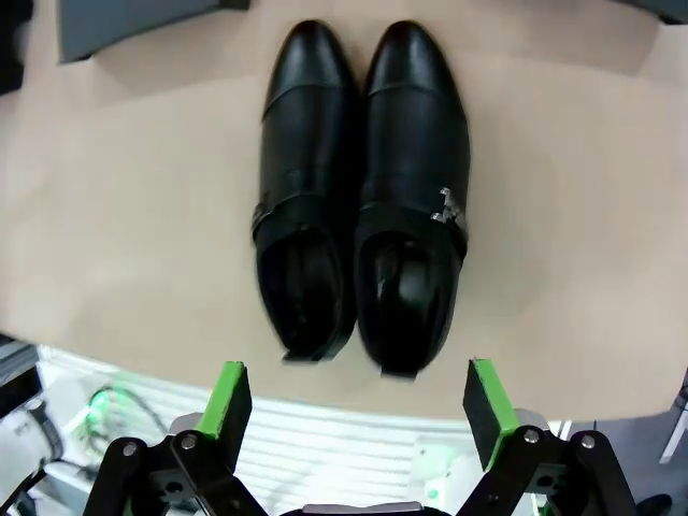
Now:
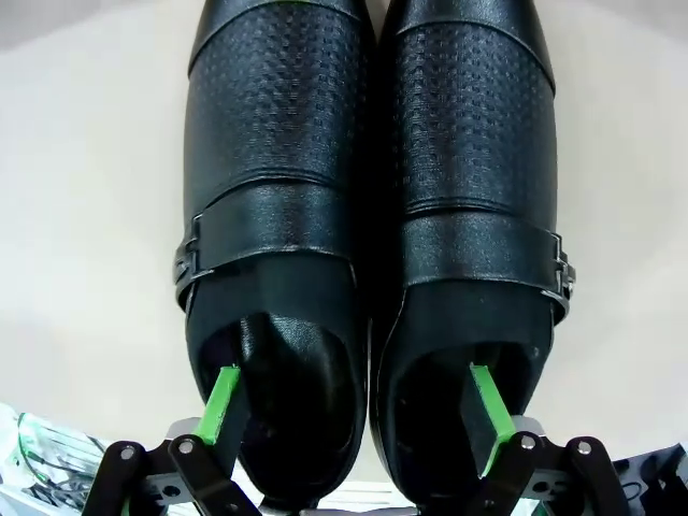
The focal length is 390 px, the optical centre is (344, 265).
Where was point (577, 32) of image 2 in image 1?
[485, 79]
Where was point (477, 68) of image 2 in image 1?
[397, 110]
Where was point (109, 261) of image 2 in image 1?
[204, 234]
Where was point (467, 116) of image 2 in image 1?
[389, 134]
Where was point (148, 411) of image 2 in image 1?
[216, 347]
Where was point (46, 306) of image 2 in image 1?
[152, 269]
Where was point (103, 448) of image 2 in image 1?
[163, 425]
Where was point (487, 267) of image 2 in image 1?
[394, 198]
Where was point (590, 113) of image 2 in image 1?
[498, 129]
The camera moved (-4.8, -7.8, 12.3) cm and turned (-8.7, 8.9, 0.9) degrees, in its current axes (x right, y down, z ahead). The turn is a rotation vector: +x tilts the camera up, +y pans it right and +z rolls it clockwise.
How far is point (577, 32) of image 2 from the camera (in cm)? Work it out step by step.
Match in image 1: (485, 79)
Lens distortion: too large to triangulate
Estimated depth ≈ 14.8 cm
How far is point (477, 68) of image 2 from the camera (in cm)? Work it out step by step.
Match in image 1: (397, 110)
Lens distortion: too large to triangulate
Estimated depth ≈ 11.3 cm
